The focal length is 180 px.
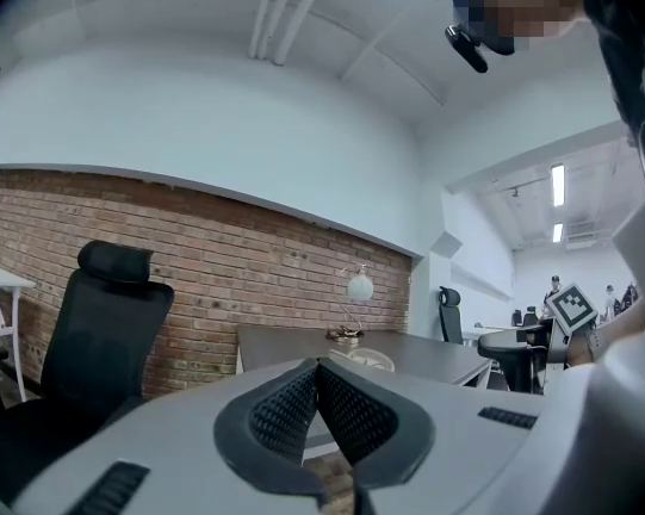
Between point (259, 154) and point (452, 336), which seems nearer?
point (259, 154)

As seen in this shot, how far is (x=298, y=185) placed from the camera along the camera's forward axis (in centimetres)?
103.5

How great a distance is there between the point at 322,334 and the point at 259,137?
1.230 meters

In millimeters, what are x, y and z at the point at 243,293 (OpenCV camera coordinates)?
(-429, 197, 915)

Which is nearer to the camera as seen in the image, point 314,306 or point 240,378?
point 240,378

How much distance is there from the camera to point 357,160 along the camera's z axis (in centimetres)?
131.4

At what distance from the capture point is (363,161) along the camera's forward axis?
134.5 centimetres

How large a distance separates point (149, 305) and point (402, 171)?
208.5 cm

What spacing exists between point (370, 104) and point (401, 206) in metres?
1.224

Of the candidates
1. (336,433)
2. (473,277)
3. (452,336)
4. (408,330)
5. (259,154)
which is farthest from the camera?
(473,277)

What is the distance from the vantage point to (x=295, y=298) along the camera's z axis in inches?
41.37

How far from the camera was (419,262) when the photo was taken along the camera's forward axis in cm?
156.1

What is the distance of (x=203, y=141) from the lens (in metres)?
0.797

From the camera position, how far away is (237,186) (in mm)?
861

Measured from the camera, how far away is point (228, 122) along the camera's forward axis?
878 mm

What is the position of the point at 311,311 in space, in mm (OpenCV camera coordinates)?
(-66, 340, 1087)

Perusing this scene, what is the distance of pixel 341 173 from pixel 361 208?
0.932 ft

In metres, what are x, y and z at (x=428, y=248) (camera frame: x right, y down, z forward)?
(0.951, -0.088, 1.491)

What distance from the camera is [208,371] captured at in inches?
29.35

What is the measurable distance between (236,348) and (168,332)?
0.370m

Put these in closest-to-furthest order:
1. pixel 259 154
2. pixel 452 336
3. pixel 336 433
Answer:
pixel 336 433 < pixel 259 154 < pixel 452 336

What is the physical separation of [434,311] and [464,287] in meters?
1.378

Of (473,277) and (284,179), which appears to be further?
(473,277)
